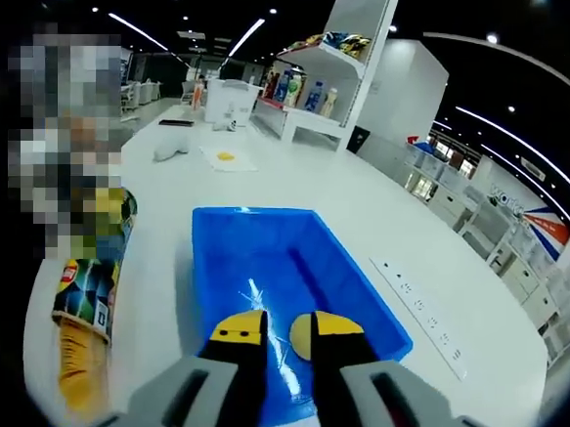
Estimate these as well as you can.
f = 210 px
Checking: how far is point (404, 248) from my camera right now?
about 0.43m
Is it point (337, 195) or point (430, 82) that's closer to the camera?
point (337, 195)
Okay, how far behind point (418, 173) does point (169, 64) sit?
about 2.56m
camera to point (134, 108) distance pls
about 4.13m
